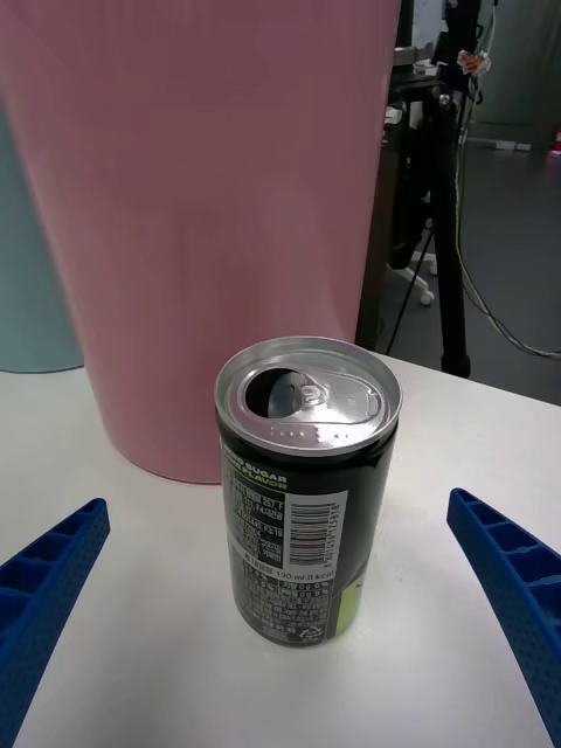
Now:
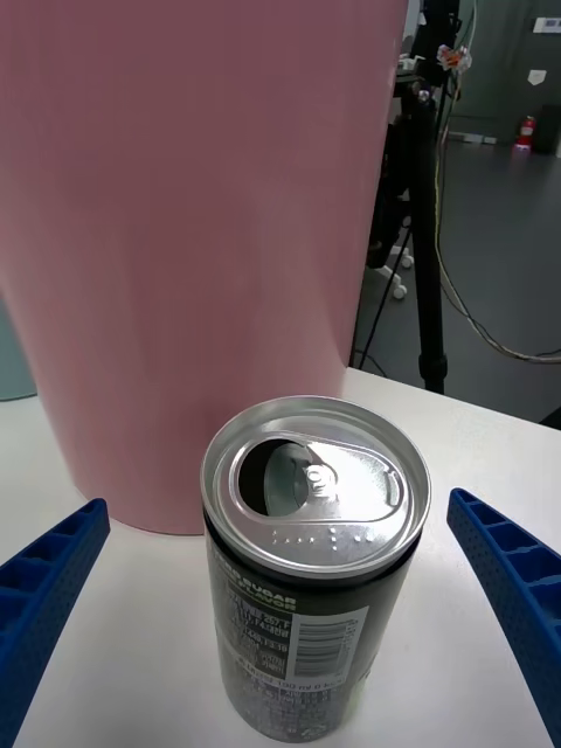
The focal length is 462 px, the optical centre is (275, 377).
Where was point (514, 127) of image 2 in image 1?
[551, 134]
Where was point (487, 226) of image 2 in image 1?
[519, 232]
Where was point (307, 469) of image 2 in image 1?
[302, 388]
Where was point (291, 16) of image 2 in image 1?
[292, 24]
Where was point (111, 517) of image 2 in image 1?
[141, 467]
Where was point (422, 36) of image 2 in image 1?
[444, 43]
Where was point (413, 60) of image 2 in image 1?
[435, 66]
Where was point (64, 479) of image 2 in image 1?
[101, 436]
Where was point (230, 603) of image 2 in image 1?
[237, 495]
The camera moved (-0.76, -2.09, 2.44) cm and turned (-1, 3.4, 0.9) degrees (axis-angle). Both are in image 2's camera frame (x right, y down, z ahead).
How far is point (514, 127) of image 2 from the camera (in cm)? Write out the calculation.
In image 1: (551, 134)
Lens distortion: small
Without the rotation = (551, 134) rotated by (1, -3.4, -0.9) degrees = (514, 128)
Shift in y = 128 - 127 = 1 px, too small to triangulate
Estimated depth ~ 565.1 cm
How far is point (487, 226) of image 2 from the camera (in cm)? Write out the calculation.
In image 1: (519, 232)
Lens distortion: small
Without the rotation = (519, 232) rotated by (1, -3.4, -0.9) degrees = (484, 224)
Shift in x = 484 - 487 = -3 px, too small to triangulate
Estimated depth ~ 322.5 cm
